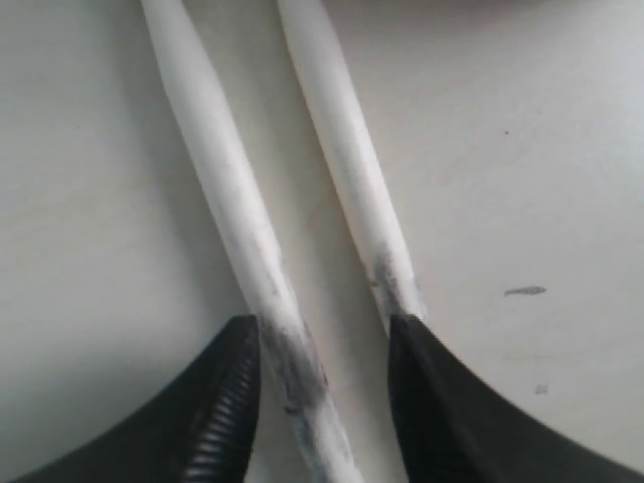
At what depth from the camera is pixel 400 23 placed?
14.8 centimetres

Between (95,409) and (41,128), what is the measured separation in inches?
3.01

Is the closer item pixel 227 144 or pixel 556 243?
pixel 227 144

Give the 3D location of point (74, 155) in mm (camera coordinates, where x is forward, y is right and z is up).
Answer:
(133, -65, 17)

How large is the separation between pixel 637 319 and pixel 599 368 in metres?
0.021

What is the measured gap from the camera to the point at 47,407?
134 mm

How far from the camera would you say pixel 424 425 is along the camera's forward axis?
8.9cm

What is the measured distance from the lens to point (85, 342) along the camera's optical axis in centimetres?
13.5

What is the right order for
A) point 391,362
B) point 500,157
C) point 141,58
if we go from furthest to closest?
point 500,157
point 141,58
point 391,362

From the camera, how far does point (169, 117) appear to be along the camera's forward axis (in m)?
0.137

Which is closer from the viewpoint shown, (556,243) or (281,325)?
(281,325)

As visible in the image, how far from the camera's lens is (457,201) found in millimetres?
153

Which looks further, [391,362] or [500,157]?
[500,157]

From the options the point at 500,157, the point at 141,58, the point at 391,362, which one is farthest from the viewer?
the point at 500,157

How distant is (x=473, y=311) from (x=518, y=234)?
2.8 cm

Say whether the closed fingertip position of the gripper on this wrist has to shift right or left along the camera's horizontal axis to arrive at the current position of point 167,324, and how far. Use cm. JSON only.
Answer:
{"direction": "left", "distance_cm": 4.4}

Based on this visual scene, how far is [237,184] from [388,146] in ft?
0.153

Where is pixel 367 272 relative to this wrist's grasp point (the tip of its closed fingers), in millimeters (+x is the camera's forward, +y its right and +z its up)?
(27, 12, 16)

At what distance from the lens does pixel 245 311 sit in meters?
0.143

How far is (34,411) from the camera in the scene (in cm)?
13.3

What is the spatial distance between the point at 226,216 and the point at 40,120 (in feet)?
0.177

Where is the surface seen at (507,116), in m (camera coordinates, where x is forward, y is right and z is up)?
(0.155, 0.058, 0.032)

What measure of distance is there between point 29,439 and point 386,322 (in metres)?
0.103

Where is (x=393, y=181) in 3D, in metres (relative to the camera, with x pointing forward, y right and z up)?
(0.150, 0.022, 0.011)

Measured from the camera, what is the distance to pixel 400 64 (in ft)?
0.486

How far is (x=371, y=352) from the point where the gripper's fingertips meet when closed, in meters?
0.035

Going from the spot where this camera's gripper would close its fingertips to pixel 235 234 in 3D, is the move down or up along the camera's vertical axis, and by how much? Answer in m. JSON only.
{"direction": "up", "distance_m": 0.027}
